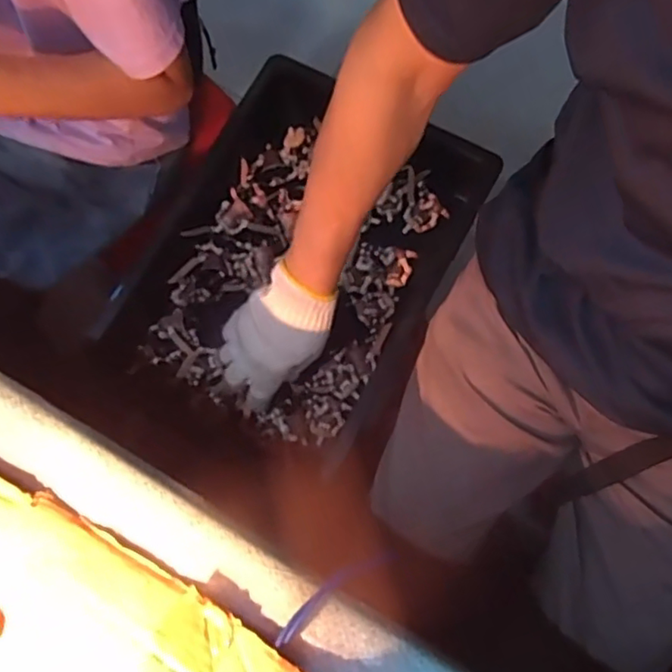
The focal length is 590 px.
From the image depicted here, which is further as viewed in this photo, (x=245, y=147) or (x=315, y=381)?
(x=245, y=147)

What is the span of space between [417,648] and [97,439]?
253 millimetres

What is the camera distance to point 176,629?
0.362m

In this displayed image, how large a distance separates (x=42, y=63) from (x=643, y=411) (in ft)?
1.809

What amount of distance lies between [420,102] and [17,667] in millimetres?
456

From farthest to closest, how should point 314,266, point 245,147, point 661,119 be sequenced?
point 245,147 → point 314,266 → point 661,119

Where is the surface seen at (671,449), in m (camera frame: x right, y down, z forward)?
(0.273, 0.092, 0.458)

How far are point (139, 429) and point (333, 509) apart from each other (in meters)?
0.232

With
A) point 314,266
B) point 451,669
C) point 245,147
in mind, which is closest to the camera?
point 451,669

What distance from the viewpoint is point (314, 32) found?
1.402 metres

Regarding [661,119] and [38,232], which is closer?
[661,119]

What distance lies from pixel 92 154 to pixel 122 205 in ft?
0.271

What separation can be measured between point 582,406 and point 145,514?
1.184ft

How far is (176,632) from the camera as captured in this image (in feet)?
1.187

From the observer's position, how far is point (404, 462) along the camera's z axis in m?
0.571

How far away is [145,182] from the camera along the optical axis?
752 mm

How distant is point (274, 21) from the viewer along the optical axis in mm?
1411

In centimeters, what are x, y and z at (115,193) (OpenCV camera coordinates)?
(-26.6, -17.1, 74.9)

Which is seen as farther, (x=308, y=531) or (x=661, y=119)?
(x=308, y=531)

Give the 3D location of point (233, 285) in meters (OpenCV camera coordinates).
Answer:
(-0.125, -0.060, 0.743)

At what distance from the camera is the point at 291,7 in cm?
141.7

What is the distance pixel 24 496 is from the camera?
392 mm

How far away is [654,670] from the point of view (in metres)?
0.500
